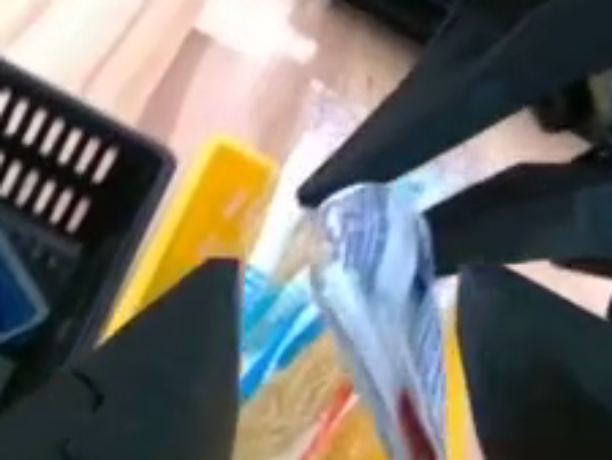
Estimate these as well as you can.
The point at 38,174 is 2.4 centimetres above the tabletop.
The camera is 25.8 centimetres above the tabletop.
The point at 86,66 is 0.0 centimetres above the tabletop.
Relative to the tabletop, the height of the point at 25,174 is 2.1 centimetres.
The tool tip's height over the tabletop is 18.4 centimetres.
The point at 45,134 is 4.1 centimetres above the tabletop.
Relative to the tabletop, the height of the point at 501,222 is 15.9 centimetres.
